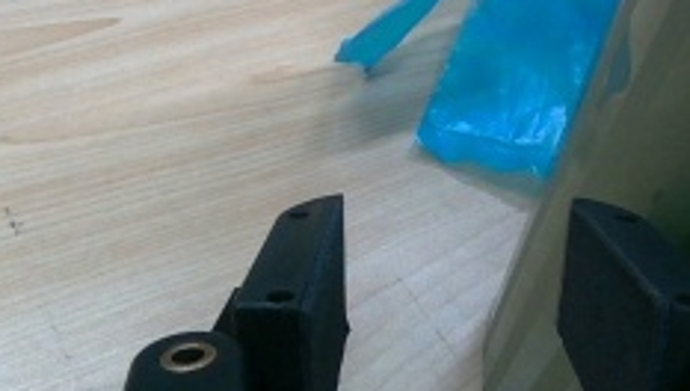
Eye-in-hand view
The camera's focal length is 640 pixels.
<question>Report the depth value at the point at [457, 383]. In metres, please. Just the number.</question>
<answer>0.186</answer>
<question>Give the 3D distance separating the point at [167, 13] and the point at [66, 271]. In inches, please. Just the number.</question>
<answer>5.1</answer>
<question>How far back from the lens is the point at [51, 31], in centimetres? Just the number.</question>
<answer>26.3</answer>
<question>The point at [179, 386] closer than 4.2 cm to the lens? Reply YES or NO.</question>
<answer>NO</answer>
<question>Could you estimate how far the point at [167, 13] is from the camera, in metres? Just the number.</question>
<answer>0.280</answer>
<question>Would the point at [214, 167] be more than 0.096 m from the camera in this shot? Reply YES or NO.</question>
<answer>YES</answer>
